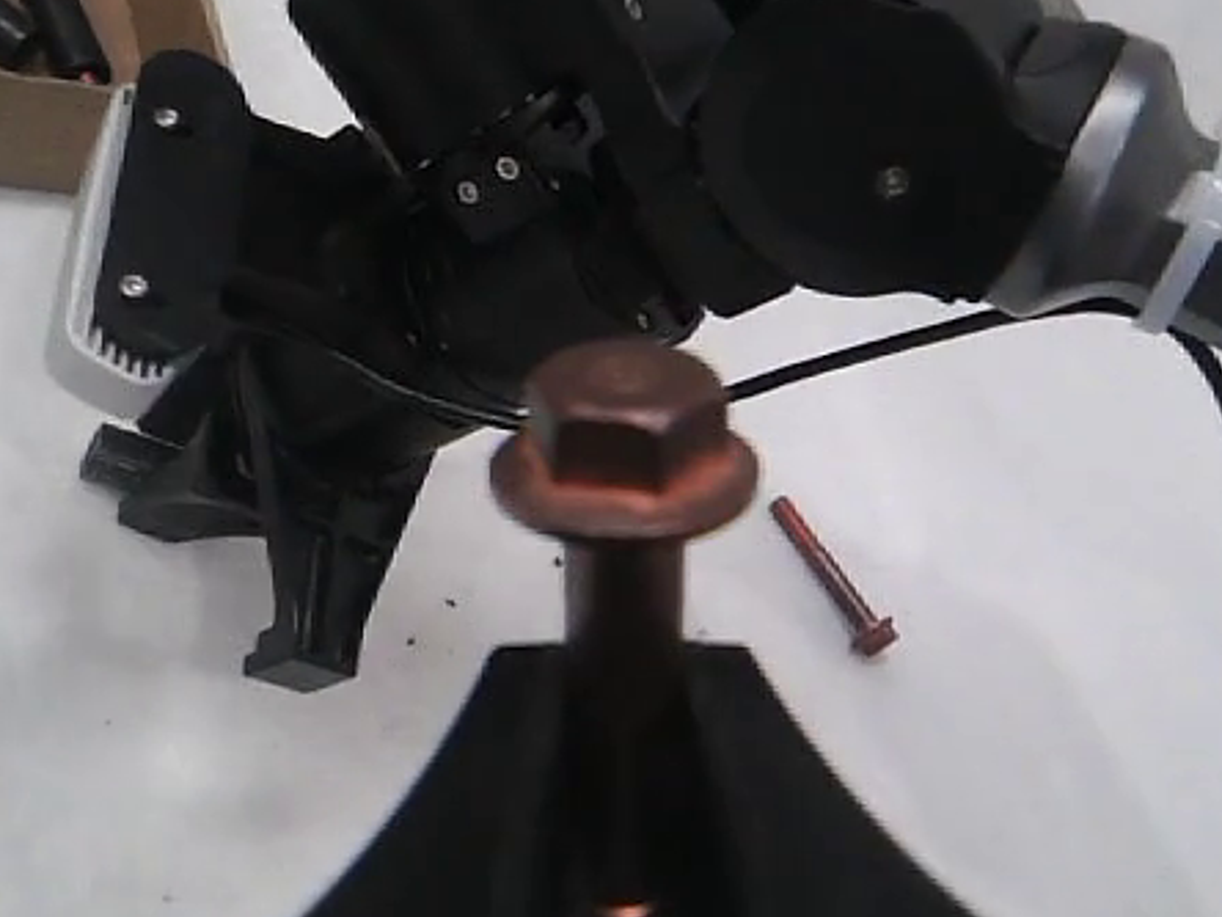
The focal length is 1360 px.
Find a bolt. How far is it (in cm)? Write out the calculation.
Location: (873, 634)
Opposite edges: (771, 513), (883, 648)
Size in the image = sqrt((883 - 771)^2 + (648 - 513)^2) = 175 px
Real size ≈ 6.9 cm
Depth = focal length * real size / size in the image = 1360 * 6.9 / 175 = 53.6 cm
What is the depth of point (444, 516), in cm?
46.0
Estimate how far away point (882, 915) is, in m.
0.075
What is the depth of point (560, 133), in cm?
26.9
